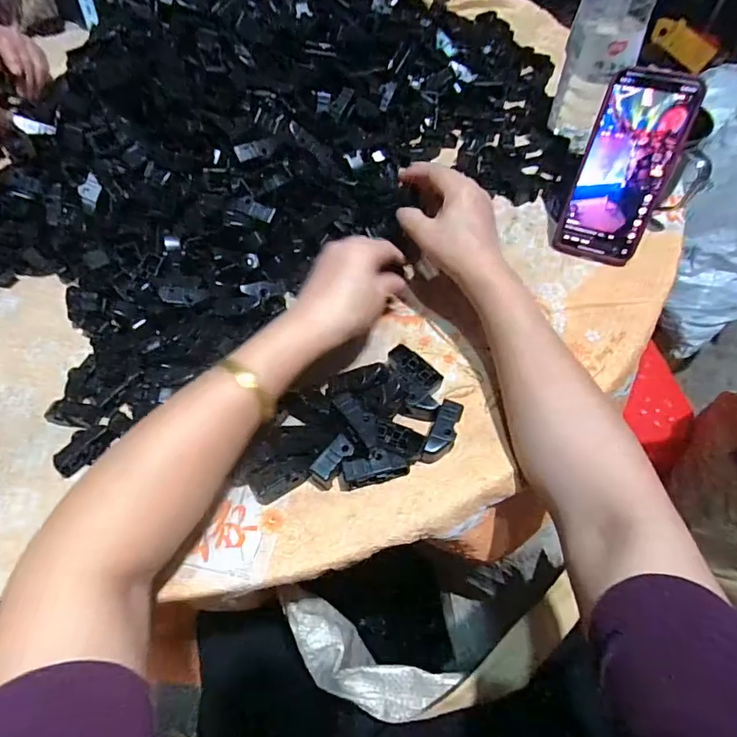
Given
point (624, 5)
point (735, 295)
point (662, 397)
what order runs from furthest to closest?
point (735, 295) > point (662, 397) > point (624, 5)

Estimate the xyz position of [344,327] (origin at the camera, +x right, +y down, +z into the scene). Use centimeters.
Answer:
(-1.8, -3.0, 34.2)

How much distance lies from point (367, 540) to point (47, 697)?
0.193m

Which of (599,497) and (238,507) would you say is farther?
(238,507)

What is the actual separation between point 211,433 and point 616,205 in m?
0.408

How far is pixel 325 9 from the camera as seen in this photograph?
55.4cm

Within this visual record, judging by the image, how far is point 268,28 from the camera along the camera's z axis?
497 millimetres

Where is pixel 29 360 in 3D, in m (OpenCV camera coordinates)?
(-0.317, -0.008, 0.433)

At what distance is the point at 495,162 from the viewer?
527mm

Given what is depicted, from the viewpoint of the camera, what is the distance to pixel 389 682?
1.498 ft

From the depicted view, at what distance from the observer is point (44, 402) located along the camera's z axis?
408mm

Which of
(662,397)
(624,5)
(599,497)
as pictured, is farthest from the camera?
(662,397)

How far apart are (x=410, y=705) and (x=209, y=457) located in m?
0.338

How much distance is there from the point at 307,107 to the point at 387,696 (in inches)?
24.08

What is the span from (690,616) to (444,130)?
0.536m

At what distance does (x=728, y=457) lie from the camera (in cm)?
59.1

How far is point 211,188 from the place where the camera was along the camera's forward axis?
45.1cm

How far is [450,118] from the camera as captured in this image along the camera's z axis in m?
0.573

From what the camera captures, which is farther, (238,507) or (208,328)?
(208,328)

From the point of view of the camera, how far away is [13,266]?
19.07 inches

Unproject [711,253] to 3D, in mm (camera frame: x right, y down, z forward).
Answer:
(584, -195, 790)

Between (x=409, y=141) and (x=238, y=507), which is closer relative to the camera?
(x=238, y=507)

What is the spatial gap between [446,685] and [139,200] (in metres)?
0.558
